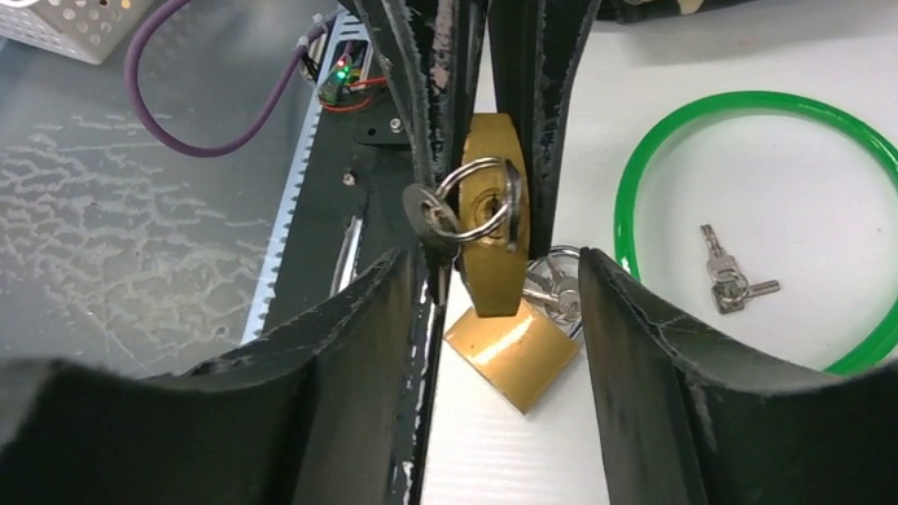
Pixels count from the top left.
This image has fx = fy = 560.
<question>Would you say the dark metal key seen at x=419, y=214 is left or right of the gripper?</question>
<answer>left</answer>
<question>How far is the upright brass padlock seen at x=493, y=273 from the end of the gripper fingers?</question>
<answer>53 mm</answer>
